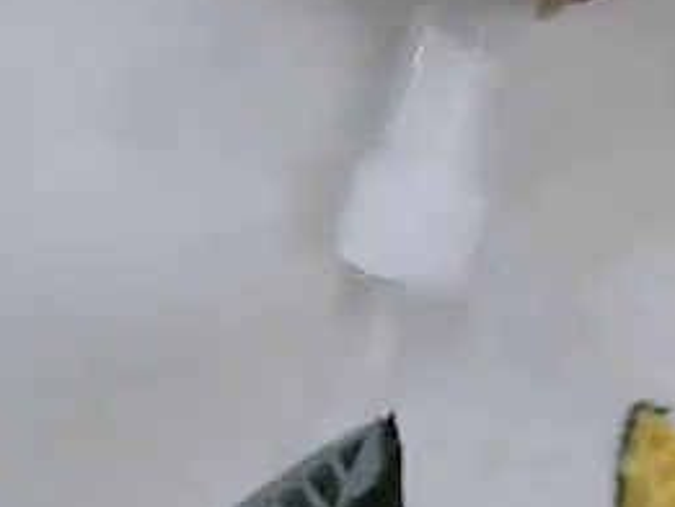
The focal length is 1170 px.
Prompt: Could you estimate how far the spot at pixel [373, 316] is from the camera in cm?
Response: 21.0

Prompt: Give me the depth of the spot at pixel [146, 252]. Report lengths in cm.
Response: 21.9

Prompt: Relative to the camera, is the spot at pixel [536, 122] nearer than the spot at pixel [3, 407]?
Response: yep

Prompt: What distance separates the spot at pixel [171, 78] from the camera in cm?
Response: 21.2

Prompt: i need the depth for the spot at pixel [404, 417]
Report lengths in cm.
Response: 21.2

